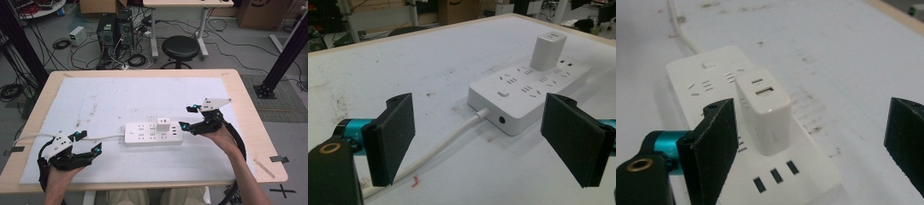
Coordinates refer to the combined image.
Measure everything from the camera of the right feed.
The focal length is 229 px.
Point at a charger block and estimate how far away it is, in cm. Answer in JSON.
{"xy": [762, 111], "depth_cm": 14.4}
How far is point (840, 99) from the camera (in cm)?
26.6
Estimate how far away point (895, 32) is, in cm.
37.3
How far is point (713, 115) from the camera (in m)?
0.092
